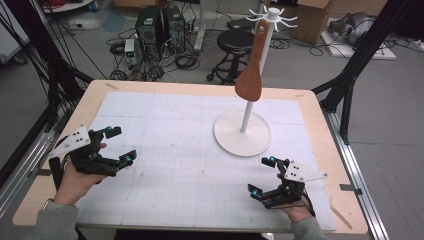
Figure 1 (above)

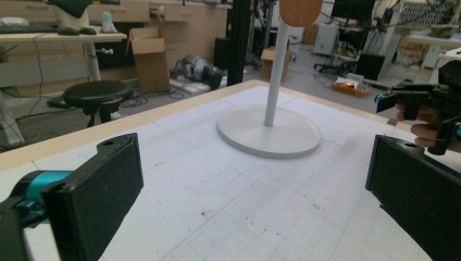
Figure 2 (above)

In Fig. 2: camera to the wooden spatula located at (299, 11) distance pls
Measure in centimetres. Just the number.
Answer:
36.3
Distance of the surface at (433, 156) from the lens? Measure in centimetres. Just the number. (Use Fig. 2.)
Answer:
44.3
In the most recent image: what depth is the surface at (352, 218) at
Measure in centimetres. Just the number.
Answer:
29.6
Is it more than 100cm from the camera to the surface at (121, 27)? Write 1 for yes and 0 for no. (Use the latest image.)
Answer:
1
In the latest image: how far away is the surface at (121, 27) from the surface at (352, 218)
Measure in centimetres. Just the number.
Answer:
275.8
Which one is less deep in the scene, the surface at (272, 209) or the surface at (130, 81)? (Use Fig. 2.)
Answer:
surface at (272, 209)
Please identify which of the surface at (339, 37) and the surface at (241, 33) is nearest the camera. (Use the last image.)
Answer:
surface at (241, 33)
